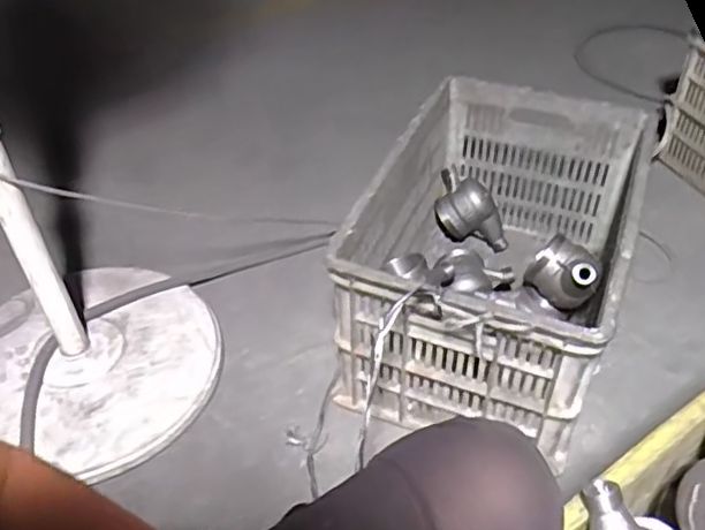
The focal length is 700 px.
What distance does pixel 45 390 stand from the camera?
93.4cm

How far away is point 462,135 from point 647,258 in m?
0.368

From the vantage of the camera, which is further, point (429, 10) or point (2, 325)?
point (429, 10)

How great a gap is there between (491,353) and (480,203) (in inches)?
15.16

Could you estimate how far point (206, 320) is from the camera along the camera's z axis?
102.1cm

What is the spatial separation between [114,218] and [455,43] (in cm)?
90.1

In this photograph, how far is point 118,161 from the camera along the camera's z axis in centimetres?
137.8

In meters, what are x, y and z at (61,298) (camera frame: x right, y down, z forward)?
(-0.385, 0.045, 0.933)

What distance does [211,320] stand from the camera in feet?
3.385

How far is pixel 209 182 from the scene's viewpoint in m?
1.319

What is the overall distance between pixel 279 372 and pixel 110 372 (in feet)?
0.754

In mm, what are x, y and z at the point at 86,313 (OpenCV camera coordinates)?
(-377, 69, 1000)

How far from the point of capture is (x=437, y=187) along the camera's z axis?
1132mm

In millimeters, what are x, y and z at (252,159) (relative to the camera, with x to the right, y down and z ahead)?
(-195, -206, 1379)

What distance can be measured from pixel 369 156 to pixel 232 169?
0.270 metres

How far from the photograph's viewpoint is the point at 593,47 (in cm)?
158.6

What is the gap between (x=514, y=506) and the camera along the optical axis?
0.386 m

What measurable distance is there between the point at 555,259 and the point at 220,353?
1.560 ft

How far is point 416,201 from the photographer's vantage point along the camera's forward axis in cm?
105.0

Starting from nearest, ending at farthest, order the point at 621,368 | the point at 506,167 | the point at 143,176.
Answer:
the point at 621,368, the point at 506,167, the point at 143,176

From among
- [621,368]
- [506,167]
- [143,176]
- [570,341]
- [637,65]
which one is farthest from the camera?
[637,65]

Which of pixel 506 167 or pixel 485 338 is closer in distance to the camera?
pixel 485 338

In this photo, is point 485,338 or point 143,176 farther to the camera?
point 143,176
